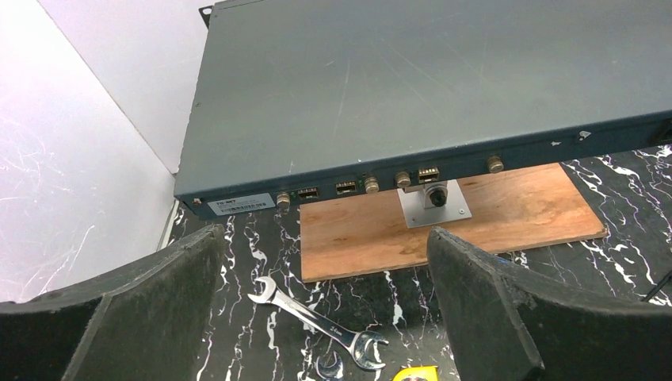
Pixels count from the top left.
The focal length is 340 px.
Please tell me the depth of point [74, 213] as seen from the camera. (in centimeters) 49.3
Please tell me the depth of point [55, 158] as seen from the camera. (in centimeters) 47.6
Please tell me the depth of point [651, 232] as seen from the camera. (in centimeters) 47.4
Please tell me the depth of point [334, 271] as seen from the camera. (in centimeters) 51.1
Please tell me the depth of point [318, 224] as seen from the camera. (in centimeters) 56.8
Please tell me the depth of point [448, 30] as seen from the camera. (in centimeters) 30.8
